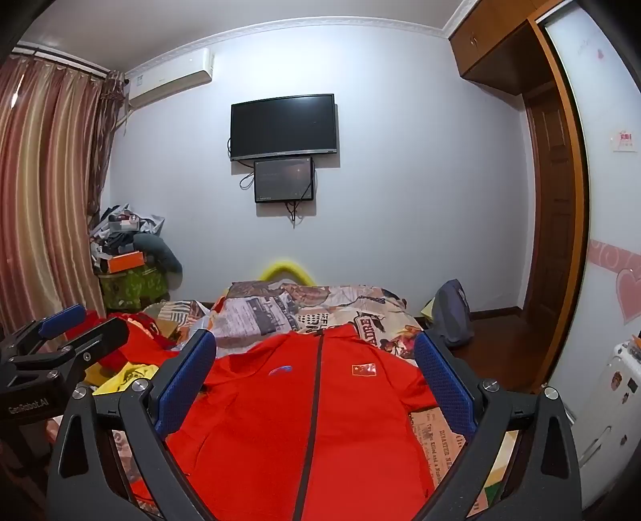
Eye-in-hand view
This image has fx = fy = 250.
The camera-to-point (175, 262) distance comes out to 1.56 m.
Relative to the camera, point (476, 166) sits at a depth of 1.40 m.
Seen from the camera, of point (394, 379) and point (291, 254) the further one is point (291, 254).
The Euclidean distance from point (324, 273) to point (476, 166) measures 1.37 m.
